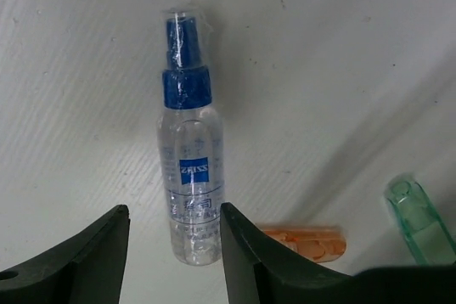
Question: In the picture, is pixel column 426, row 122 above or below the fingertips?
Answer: Above.

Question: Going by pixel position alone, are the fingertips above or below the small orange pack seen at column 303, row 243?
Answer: Above.

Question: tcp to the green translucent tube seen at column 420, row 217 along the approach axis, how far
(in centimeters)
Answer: About 3.1 centimeters.

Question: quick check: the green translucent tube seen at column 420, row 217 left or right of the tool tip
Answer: Right.

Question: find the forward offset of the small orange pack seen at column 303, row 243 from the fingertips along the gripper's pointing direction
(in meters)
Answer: About 0.021 meters.

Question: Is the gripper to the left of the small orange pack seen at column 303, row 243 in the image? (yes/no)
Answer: Yes.

